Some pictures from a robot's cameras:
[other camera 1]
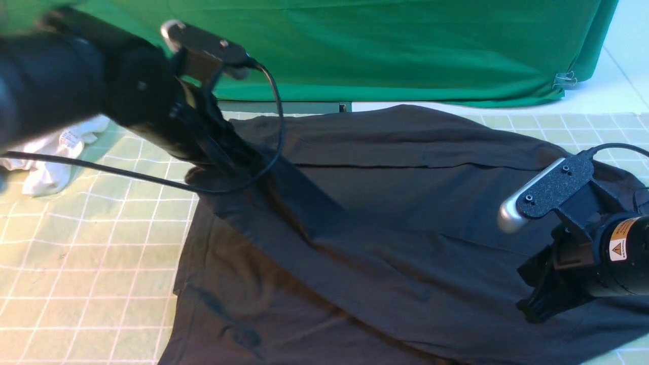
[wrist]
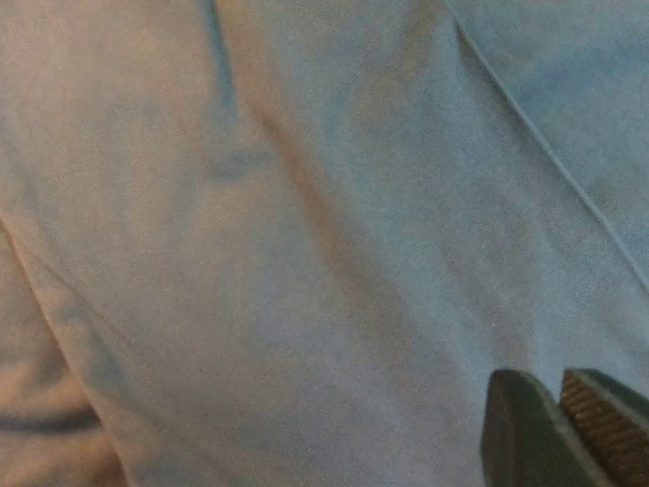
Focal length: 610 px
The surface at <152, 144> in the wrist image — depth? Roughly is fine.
215 millimetres
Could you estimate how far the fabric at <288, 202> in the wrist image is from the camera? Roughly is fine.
221 millimetres
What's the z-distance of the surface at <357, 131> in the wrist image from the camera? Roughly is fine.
228 millimetres
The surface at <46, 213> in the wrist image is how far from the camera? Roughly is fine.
206 millimetres
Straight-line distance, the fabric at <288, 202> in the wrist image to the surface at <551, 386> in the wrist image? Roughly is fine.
119 millimetres
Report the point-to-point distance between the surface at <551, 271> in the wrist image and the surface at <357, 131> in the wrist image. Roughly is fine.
91 millimetres
